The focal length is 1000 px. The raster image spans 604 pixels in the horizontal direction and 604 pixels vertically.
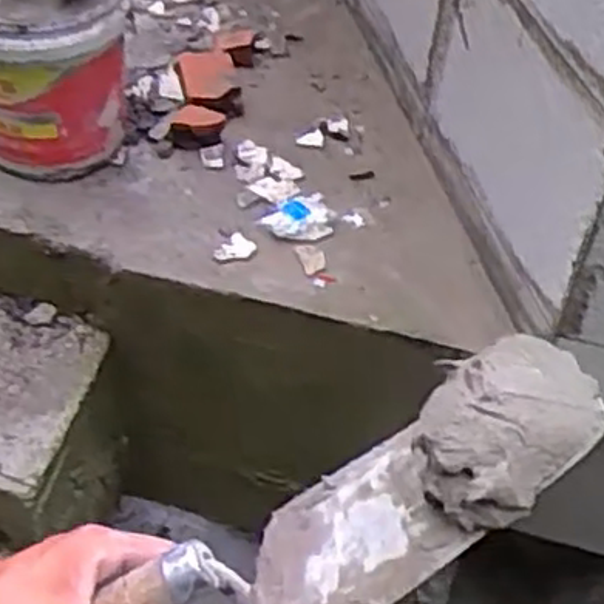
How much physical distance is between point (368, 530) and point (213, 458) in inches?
47.22

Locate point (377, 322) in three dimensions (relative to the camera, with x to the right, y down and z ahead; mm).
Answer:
(111, 29, 1477)

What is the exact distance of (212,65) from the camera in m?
1.884

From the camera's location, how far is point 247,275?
1.490 m

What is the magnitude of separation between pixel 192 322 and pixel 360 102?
2.485 ft

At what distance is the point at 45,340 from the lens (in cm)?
151.9

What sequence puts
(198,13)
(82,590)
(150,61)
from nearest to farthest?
(82,590), (150,61), (198,13)

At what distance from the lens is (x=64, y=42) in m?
1.358

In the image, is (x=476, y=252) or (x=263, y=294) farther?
(x=476, y=252)

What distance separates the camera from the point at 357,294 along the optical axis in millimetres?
1516

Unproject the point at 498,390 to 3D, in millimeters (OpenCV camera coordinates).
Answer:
(97, 43, 498)

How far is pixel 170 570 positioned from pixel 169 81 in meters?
1.420

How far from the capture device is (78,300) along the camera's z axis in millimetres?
1533

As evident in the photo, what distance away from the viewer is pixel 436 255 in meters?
1.622

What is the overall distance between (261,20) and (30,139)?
822 millimetres

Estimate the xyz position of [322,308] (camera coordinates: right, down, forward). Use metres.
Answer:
(0.029, 0.009, 1.474)

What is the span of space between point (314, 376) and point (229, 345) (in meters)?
0.140

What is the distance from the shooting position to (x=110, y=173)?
1610 millimetres

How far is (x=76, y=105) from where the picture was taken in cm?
148.3

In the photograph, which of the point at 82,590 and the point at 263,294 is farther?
the point at 263,294

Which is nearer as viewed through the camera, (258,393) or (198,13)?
(258,393)

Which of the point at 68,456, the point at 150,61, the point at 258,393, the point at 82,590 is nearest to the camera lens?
the point at 82,590

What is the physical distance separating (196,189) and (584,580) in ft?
4.657
